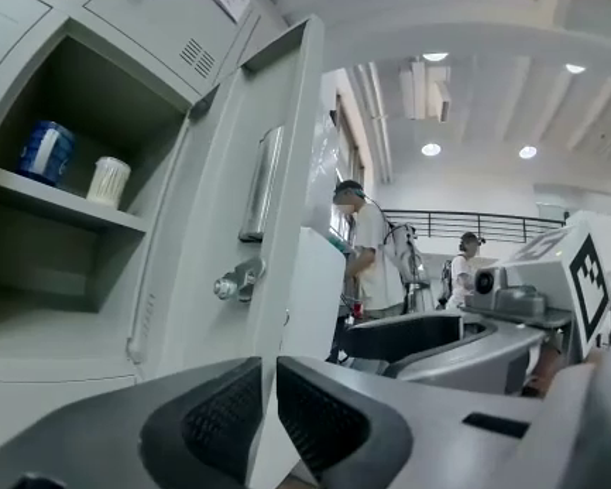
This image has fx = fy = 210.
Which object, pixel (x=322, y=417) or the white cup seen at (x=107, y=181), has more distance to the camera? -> white cup seen at (x=107, y=181)
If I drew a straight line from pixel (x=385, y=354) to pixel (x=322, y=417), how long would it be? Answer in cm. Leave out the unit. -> 11.0
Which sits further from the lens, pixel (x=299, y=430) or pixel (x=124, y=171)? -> pixel (x=124, y=171)
